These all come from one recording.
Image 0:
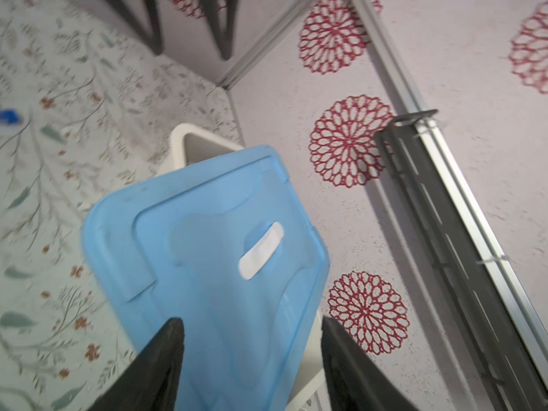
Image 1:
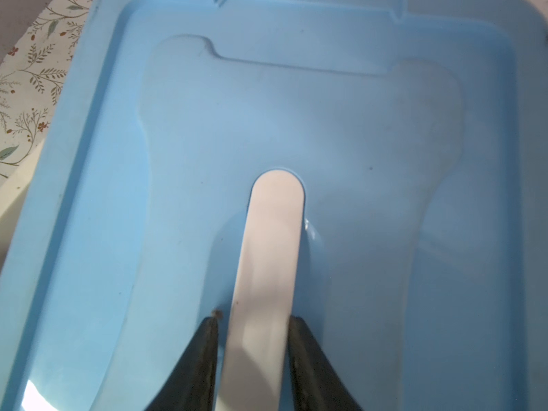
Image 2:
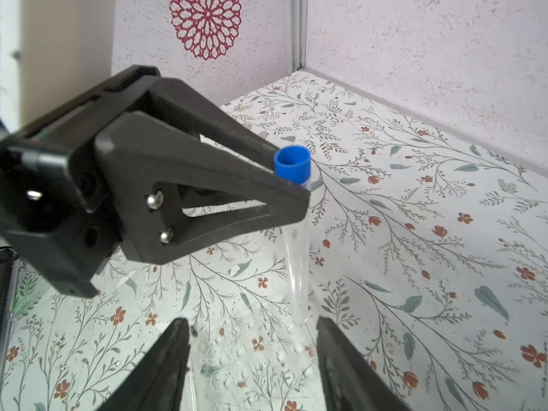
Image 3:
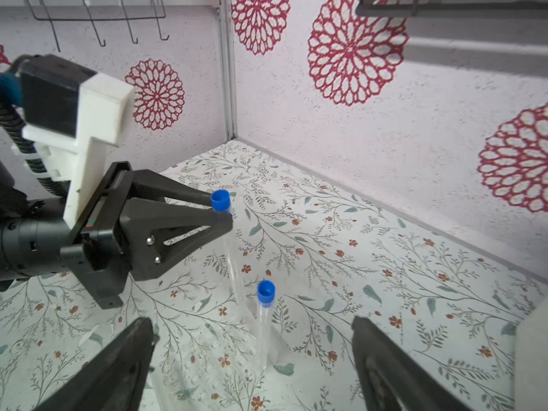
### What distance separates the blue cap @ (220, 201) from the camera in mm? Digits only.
189

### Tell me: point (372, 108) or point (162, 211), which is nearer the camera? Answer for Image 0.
point (162, 211)

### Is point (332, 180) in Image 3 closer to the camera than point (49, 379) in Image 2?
No

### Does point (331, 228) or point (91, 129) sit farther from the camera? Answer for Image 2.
point (331, 228)

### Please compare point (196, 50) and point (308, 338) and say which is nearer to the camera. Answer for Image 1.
point (308, 338)

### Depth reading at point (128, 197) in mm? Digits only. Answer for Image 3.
163

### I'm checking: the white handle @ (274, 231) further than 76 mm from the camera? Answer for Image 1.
Yes

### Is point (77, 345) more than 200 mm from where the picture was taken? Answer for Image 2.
Yes

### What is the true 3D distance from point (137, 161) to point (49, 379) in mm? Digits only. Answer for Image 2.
324

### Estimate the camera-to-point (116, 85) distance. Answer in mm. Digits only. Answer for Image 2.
98

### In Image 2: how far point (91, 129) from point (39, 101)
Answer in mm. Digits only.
21

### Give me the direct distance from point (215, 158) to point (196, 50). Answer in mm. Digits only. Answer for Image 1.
57

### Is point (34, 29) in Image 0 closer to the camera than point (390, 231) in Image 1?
No

